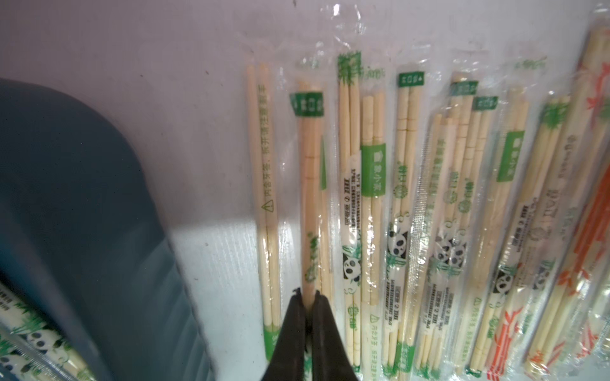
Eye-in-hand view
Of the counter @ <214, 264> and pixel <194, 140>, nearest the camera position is pixel <194, 140>.
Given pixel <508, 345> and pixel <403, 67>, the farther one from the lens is pixel <508, 345>.
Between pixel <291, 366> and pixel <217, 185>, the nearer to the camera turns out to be pixel <291, 366>.
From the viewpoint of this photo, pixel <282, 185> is 116 millimeters away.
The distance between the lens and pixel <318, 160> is 107 millimeters.
